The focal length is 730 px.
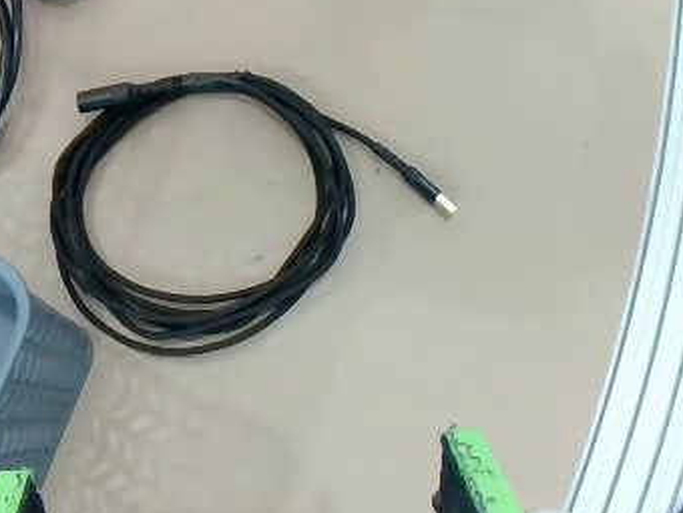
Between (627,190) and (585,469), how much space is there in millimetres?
234

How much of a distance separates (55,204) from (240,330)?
12.6 centimetres

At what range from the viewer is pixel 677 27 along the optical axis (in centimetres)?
61.0

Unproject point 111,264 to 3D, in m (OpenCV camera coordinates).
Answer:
(-0.128, 0.005, 0.392)

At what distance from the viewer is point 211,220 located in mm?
400

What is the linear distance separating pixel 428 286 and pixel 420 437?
0.269 ft

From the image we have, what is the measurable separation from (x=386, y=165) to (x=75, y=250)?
0.181 metres

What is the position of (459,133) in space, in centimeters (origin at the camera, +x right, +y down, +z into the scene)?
(7.0, -7.1, 41.9)

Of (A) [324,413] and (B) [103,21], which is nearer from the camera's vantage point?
(A) [324,413]

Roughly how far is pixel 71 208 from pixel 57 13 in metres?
0.139

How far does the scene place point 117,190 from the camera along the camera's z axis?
0.401 m

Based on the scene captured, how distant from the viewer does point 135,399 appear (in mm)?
377

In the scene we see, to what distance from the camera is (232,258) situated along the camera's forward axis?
396mm

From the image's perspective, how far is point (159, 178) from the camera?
1.326ft

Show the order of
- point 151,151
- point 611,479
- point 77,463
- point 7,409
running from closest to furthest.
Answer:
1. point 7,409
2. point 77,463
3. point 151,151
4. point 611,479

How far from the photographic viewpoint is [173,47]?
16.63 inches

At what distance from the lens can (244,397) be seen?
1.250ft

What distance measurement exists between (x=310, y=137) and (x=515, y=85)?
0.434 ft

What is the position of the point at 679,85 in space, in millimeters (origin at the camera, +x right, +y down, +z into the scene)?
(310, -150, 598)

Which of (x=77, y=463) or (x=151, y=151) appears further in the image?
(x=151, y=151)

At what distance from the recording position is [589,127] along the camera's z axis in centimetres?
42.5

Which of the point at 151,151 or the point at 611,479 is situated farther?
the point at 611,479

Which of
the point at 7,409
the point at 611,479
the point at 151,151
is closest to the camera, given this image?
the point at 7,409
